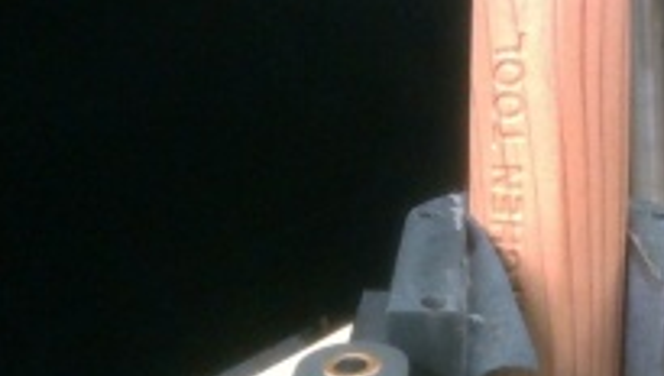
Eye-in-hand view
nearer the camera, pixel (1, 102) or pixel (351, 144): pixel (1, 102)
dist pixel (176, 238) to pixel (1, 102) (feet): 1
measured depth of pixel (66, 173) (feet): 4
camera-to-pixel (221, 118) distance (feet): 4
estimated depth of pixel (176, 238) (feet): 4
